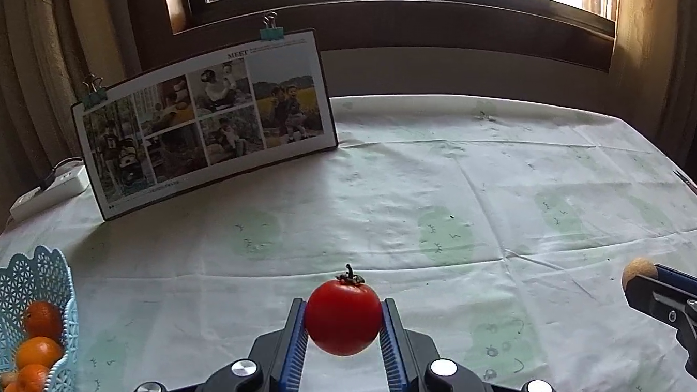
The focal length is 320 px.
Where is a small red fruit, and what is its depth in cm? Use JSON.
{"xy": [343, 314], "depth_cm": 10.1}
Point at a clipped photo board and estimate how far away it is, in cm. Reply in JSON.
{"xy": [210, 118], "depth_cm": 30.3}
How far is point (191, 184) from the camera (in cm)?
31.9
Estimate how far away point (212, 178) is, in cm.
32.5
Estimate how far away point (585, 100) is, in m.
0.640
